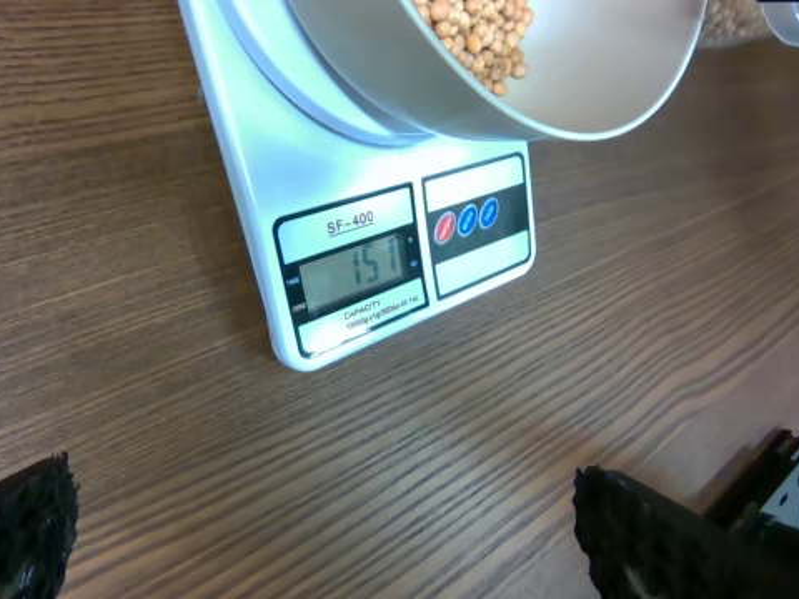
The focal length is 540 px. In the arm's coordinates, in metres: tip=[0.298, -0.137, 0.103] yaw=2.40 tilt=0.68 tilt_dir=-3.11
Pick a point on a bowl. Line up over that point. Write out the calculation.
Bowl: pixel (610, 49)
Going straight down, the gripper lands at: (175, 391)
Gap right in the picture: about 0.141 m
Gap up in the picture: about 0.129 m
Picture right, in the arm's axes = (cos(yaw), sin(yaw)) = (cos(2.40), sin(2.40)) = (-0.737, 0.675)
Picture up, in the arm's axes = (-sin(yaw), cos(yaw)) = (-0.675, -0.737)
Move = gap right * picture right + gap up * picture up = 0.141 * (-0.737, 0.675) + 0.129 * (-0.675, -0.737) = (-0.191, 0.000) m
New position = tip + move = (0.298, -0.137) + (-0.191, 0.000) = (0.107, -0.137) m
Length of the move = sqrt((-0.191)^2 + 0.000^2) = 0.191 m
Lined up to begin with (within 0.02 m)? 0.191 >= 0.02, so no
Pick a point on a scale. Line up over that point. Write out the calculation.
Scale: pixel (388, 210)
Going straight down, the gripper lands at: (175, 391)
Gap right in the picture: about 0.080 m
Gap up in the picture: about 0.070 m
Picture right, in the arm's axes = (cos(yaw), sin(yaw)) = (cos(2.40), sin(2.40)) = (-0.737, 0.675)
Picture up, in the arm's axes = (-sin(yaw), cos(yaw)) = (-0.675, -0.737)
Move = gap right * picture right + gap up * picture up = 0.080 * (-0.737, 0.675) + 0.070 * (-0.675, -0.737) = (-0.106, 0.002) m
New position = tip + move = (0.298, -0.137) + (-0.106, 0.002) = (0.192, -0.135) m
Length of the move = sqrt((-0.106)^2 + 0.002^2) = 0.106 m
Lined up to begin with (within 0.02 m)? 0.106 >= 0.02, so no
